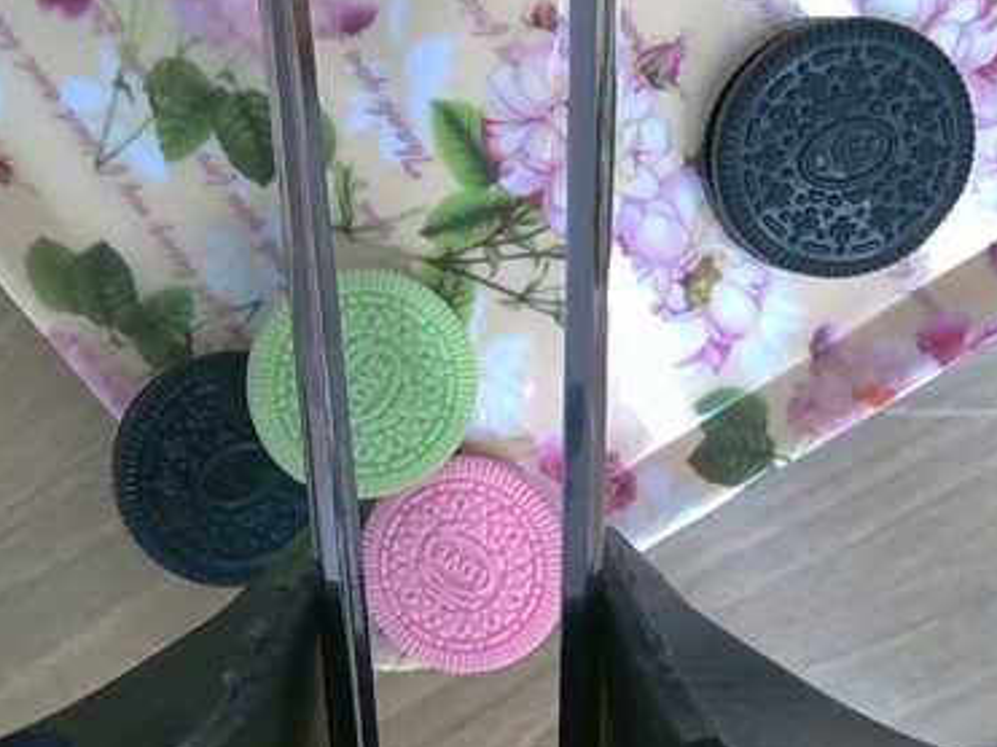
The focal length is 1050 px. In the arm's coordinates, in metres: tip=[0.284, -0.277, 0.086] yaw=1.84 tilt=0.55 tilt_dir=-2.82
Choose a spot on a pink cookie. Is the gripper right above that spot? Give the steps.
Pink cookie: at (460, 552)
Spot straight below the gripper: (475, 417)
Offset right in the image ≈ -0.003 m
Offset up in the image ≈ -0.029 m
Image right, in the arm's axes = (cos(yaw), sin(yaw)) = (cos(1.84), sin(1.84)) = (-0.266, 0.964)
Image up, in the arm's axes = (-sin(yaw), cos(yaw)) = (-0.964, -0.266)
Move = offset right * image right + offset up * image up = -0.003 * (-0.266, 0.964) + (-0.029) * (-0.964, -0.266) = (0.029, 0.005) m
Goal = tip + move = (0.284, -0.277) + (0.029, 0.005) = (0.313, -0.272) m
Length of the move = sqrt(0.029^2 + 0.005^2) = 0.029 m
Lined up (within 0.02 m)? 0.029 >= 0.02, so no
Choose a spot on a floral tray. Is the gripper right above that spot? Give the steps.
Floral tray: at (44, 36)
Spot straight below the gripper: (475, 417)
Offset right in the image ≈ -0.080 m
Offset up in the image ≈ 0.071 m
Image right, in the arm's axes = (cos(yaw), sin(yaw)) = (cos(1.84), sin(1.84)) = (-0.266, 0.964)
Image up, in the arm's axes = (-sin(yaw), cos(yaw)) = (-0.964, -0.266)
Move = offset right * image right + offset up * image up = -0.080 * (-0.266, 0.964) + 0.071 * (-0.964, -0.266) = (-0.047, -0.096) m
Goal = tip + move = (0.284, -0.277) + (-0.047, -0.096) = (0.237, -0.373) m
Length of the move = sqrt((-0.047)^2 + (-0.096)^2) = 0.107 m
Lined up (within 0.02 m)? 0.107 >= 0.02, so no
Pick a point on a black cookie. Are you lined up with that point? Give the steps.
Black cookie: at (837, 138)
Spot straight below the gripper: (475, 417)
Offset right in the image ≈ 0.064 m
Offset up in the image ≈ 0.053 m
Image right, in the arm's axes = (cos(yaw), sin(yaw)) = (cos(1.84), sin(1.84)) = (-0.266, 0.964)
Image up, in the arm's axes = (-sin(yaw), cos(yaw)) = (-0.964, -0.266)
Move = offset right * image right + offset up * image up = 0.064 * (-0.266, 0.964) + 0.053 * (-0.964, -0.266) = (-0.068, 0.048) m
Goal = tip + move = (0.284, -0.277) + (-0.068, 0.048) = (0.216, -0.229) m
Length of the move = sqrt((-0.068)^2 + 0.048^2) = 0.083 m
Lined up (within 0.02 m)? 0.083 >= 0.02, so no
